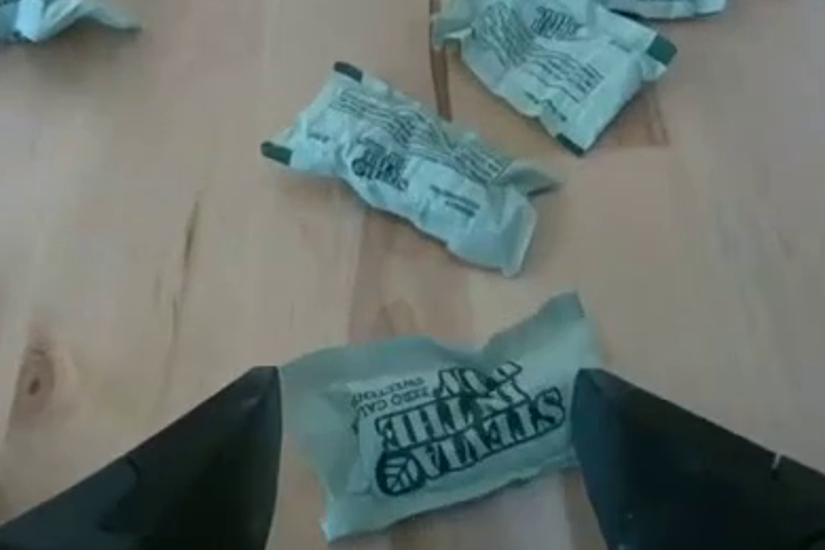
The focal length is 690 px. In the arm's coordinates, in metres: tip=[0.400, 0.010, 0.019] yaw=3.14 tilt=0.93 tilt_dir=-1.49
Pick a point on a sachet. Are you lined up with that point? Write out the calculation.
Sachet: at (343, 474)
Spot straight below the gripper: (432, 408)
Gap right in the image ≈ -0.015 m
Gap up in the image ≈ -0.009 m
Image right, in the arm's axes = (cos(yaw), sin(yaw)) = (cos(3.14), sin(3.14)) = (-1.000, 0.002)
Image up, in the arm's axes = (-sin(yaw), cos(yaw)) = (-0.002, -1.000)
Move = gap right × image right + gap up × image up = -0.015 × (-1.000, 0.002) + (-0.009) × (-0.002, -1.000) = (0.015, 0.009) m
Goal = tip + move = (0.400, 0.010) + (0.015, 0.009) = (0.415, 0.019) m
Distance to move = √(0.015² + 0.009²) = 0.017 m
Lined up (within 0.02 m)? 0.017 < 0.02, so yes
